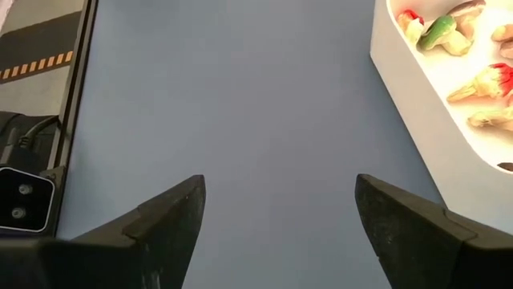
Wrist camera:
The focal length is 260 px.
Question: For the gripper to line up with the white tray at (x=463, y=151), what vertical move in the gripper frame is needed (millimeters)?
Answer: up 6 millimeters

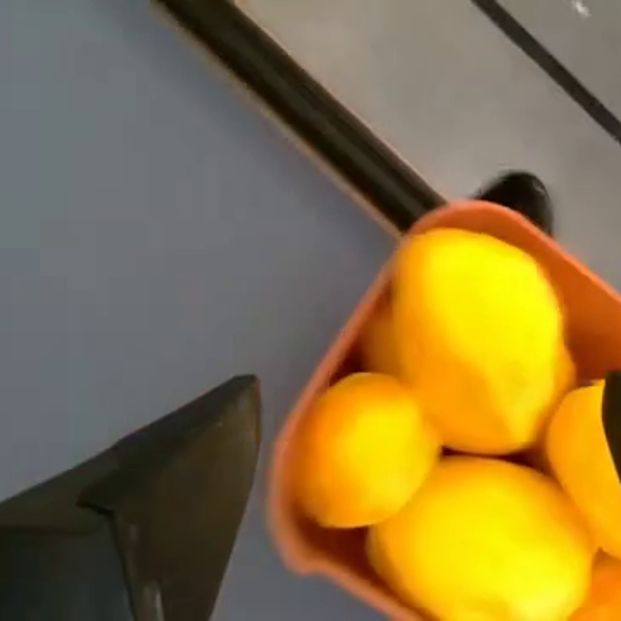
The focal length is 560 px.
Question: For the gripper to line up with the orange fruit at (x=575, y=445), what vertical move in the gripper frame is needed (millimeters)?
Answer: down 62 millimeters

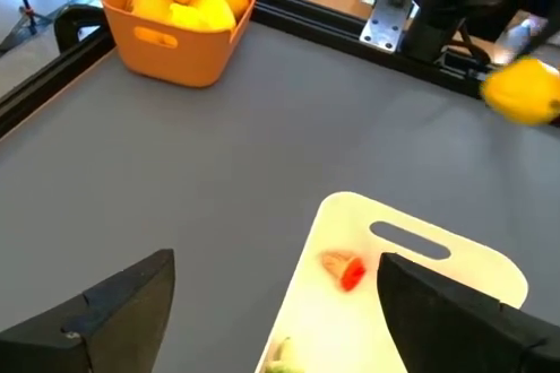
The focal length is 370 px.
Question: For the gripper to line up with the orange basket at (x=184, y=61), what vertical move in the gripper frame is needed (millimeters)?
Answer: up 69 millimeters

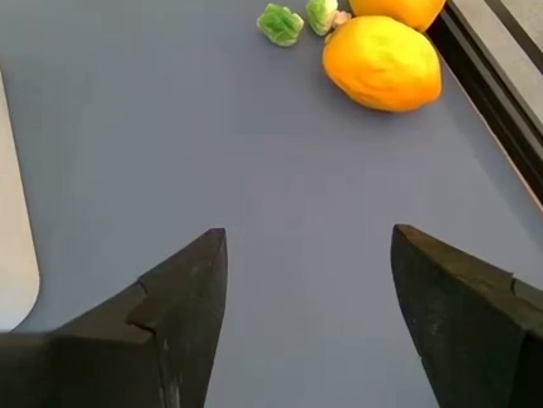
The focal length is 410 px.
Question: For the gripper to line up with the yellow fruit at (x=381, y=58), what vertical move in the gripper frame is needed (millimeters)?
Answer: up 37 millimeters

